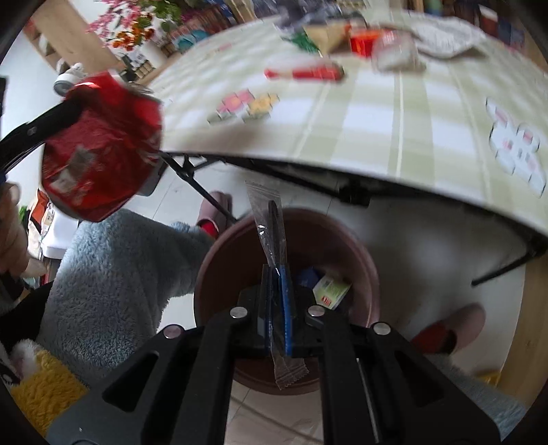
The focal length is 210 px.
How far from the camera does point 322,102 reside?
15.1 cm

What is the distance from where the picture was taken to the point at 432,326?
37.2 cm

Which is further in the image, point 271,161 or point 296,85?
point 296,85

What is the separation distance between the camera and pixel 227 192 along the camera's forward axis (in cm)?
82.2

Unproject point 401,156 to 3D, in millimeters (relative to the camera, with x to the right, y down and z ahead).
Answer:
(78, -39, 108)

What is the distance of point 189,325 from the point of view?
2.196 ft

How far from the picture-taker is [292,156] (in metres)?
0.136

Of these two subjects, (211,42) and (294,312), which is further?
(211,42)

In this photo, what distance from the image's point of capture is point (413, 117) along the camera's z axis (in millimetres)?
116

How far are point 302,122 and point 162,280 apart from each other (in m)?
0.326

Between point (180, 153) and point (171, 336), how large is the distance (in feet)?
0.608

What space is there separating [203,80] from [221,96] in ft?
0.352

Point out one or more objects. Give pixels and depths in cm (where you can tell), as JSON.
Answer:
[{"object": "brown trash bin", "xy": [291, 240], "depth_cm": 36.1}, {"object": "white-and-green packet", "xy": [331, 291], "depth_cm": 37.0}, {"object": "clear plastic wrapper", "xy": [269, 219]}]

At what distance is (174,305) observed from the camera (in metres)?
0.720

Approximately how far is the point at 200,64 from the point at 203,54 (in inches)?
4.16

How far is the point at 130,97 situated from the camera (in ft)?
0.281

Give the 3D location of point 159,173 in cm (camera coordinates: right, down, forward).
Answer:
(-65.6, -26.5, 106.2)

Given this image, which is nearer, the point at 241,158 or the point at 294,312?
the point at 294,312
